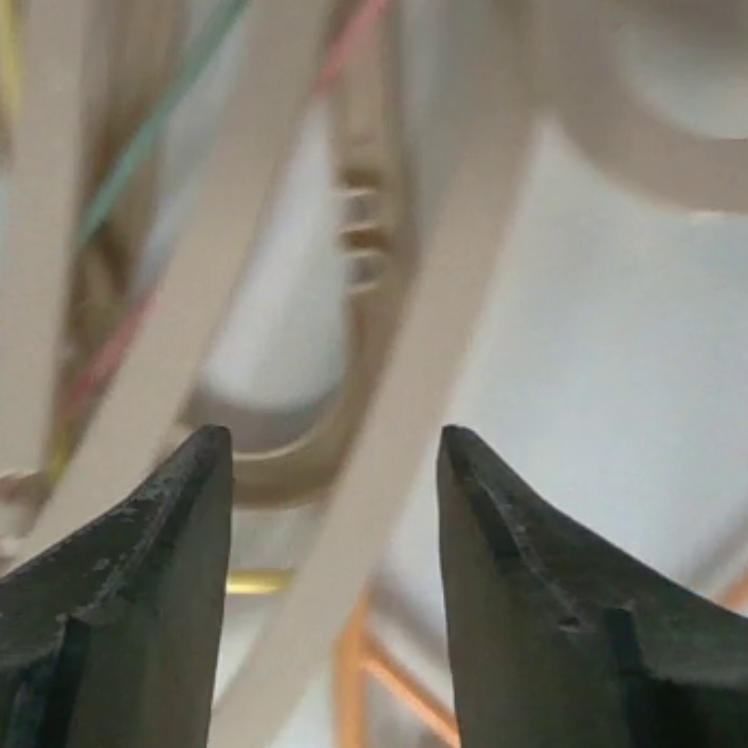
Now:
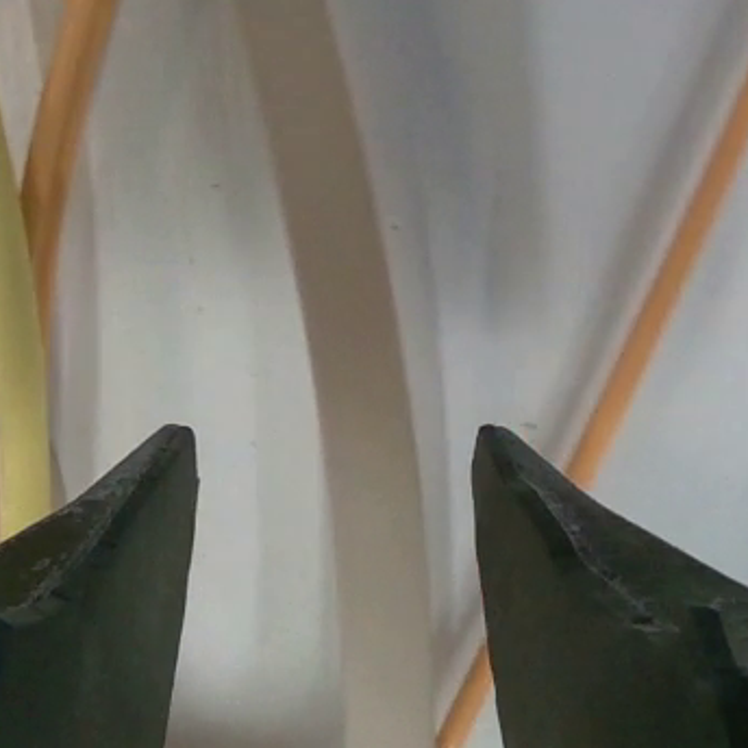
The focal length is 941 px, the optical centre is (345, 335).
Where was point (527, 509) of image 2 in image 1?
on the gripper
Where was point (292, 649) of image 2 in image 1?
hidden
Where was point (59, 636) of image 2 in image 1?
on the gripper
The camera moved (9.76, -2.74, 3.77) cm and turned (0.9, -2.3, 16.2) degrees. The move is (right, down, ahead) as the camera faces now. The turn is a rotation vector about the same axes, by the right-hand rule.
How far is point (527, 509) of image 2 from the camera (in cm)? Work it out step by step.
In image 1: it moves with the camera, so can't triangulate
Estimated depth ≈ 10.5 cm
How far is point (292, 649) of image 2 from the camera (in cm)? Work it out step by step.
In image 1: hidden, so can't triangulate
Estimated depth ≈ 18.5 cm
